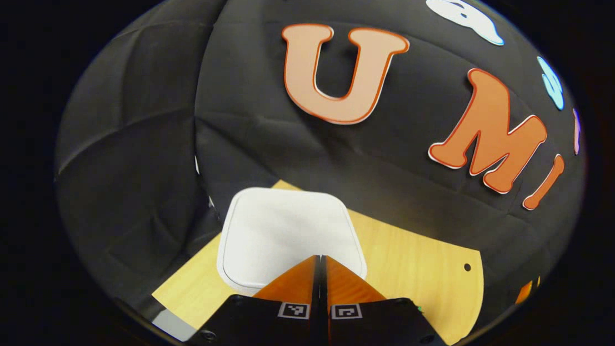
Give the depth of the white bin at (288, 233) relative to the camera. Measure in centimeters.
25.8 cm

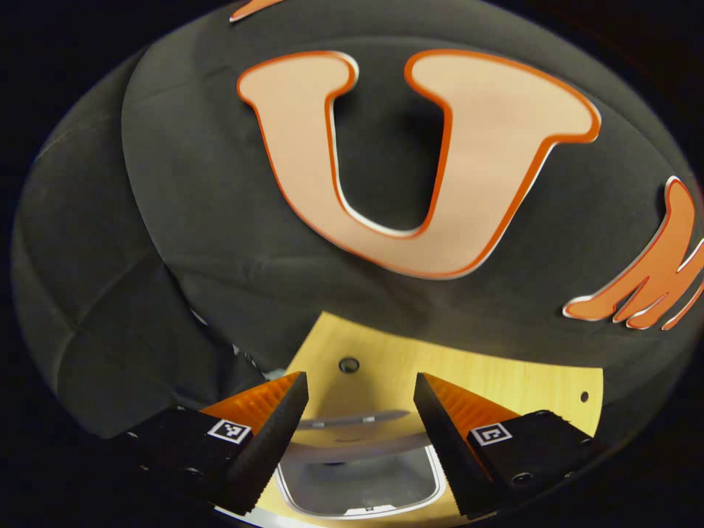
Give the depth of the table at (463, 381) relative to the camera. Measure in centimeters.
54.0 cm

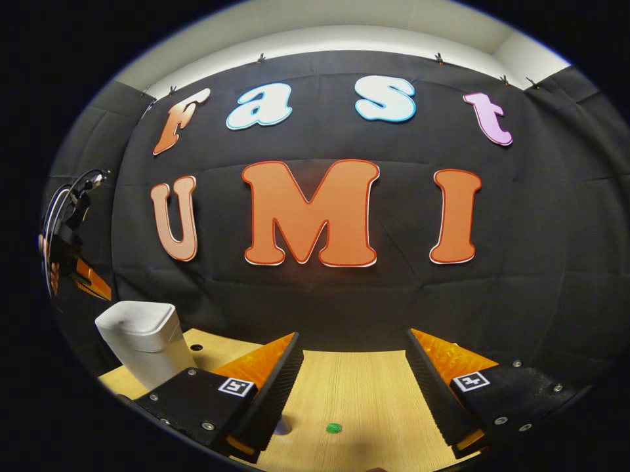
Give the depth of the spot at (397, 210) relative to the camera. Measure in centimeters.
48.7 cm

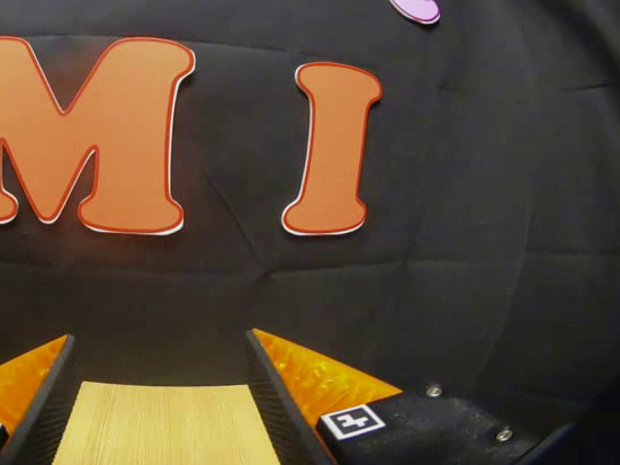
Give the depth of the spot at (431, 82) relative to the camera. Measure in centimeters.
59.4 cm

